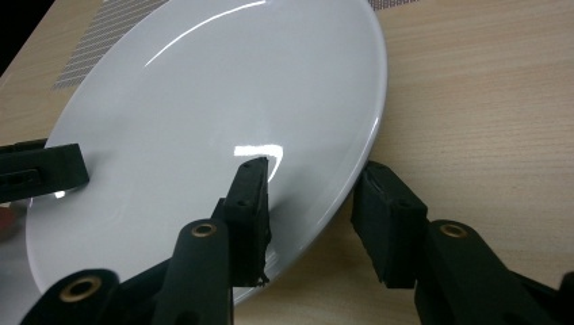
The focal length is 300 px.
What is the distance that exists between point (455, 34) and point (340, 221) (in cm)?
11.5

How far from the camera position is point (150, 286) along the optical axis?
0.204 ft

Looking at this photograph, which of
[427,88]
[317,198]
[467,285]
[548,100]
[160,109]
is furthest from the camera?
[160,109]

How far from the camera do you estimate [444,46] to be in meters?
0.152

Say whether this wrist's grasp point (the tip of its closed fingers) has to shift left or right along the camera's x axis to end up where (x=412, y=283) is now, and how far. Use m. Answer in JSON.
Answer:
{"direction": "right", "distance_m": 0.023}

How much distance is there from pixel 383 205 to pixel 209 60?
0.150 meters

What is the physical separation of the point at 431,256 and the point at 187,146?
0.454ft

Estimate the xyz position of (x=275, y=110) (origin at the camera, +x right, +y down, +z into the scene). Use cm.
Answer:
(-0.5, -2.6, 14.6)

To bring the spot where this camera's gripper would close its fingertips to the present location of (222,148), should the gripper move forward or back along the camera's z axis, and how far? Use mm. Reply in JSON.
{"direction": "forward", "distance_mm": 44}

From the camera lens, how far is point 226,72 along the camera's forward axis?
0.572 ft

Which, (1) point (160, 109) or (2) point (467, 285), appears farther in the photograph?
(1) point (160, 109)

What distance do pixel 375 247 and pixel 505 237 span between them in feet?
0.208

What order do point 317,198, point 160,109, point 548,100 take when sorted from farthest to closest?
1. point 160,109
2. point 548,100
3. point 317,198

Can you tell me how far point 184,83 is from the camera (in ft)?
0.599

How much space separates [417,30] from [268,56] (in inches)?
3.31

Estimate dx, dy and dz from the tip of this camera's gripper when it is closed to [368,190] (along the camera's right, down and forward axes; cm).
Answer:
(1.4, 0.1, -3.0)

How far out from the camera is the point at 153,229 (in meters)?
0.136

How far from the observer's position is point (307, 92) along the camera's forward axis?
0.444ft

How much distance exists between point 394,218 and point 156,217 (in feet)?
0.380

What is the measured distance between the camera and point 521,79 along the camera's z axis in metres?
0.129

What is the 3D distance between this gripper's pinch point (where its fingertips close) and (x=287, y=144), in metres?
0.023

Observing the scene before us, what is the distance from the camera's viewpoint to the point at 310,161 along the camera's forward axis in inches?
4.39

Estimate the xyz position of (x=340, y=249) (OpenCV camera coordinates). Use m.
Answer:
(0.024, 0.038, 0.128)

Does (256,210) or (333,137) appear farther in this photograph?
(333,137)

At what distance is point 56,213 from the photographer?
0.157 metres

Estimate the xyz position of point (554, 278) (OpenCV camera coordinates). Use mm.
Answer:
(88, 38, 96)

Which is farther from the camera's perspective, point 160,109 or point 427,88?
point 160,109
